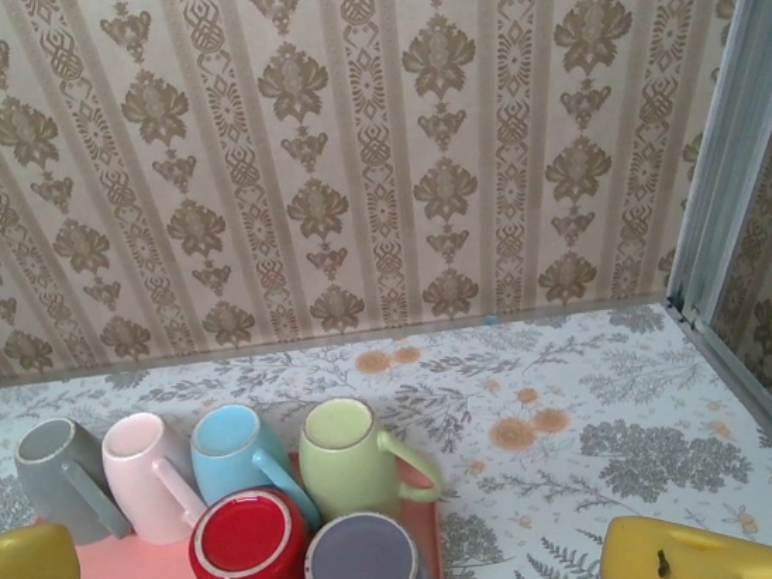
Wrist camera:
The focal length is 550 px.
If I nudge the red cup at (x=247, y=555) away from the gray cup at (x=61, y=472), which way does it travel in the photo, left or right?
Right
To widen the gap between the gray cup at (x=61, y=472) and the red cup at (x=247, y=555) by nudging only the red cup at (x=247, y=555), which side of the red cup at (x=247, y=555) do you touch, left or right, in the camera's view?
Left
